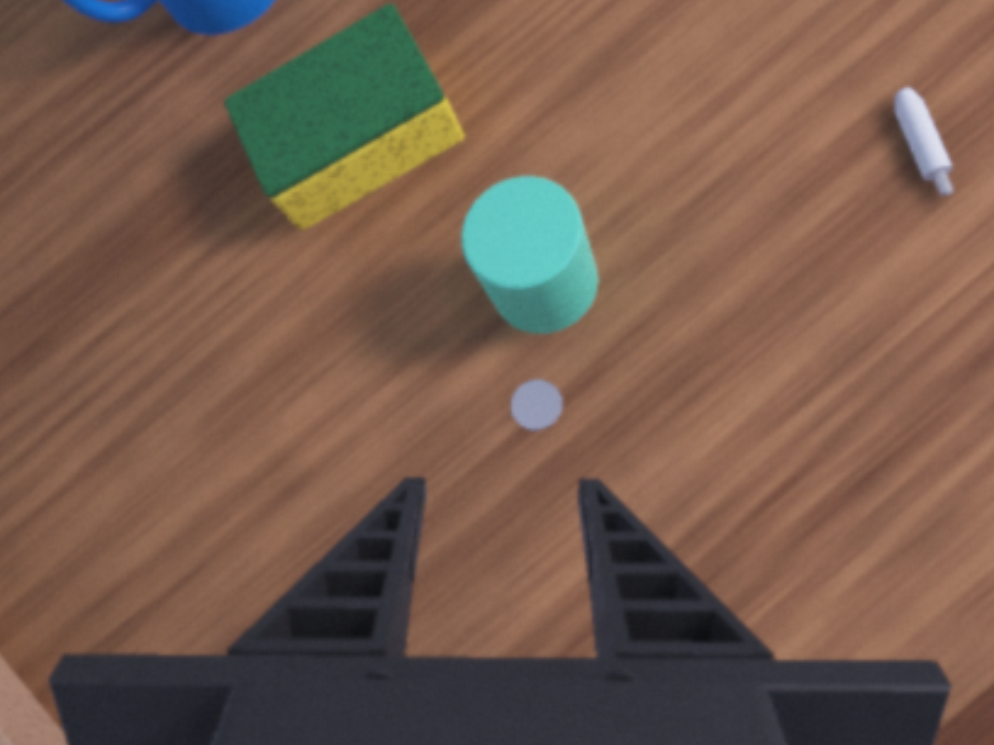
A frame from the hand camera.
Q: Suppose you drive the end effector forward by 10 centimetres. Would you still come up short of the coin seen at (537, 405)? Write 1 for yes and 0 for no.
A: 1
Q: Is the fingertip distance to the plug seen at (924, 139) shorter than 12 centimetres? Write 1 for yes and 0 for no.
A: 0
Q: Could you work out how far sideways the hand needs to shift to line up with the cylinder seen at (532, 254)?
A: 0.4 inches right
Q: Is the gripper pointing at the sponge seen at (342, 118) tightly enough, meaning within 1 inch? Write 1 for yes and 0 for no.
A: 0
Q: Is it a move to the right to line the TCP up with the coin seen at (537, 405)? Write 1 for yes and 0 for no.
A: 1
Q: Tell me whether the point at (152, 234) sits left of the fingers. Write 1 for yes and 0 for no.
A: 1
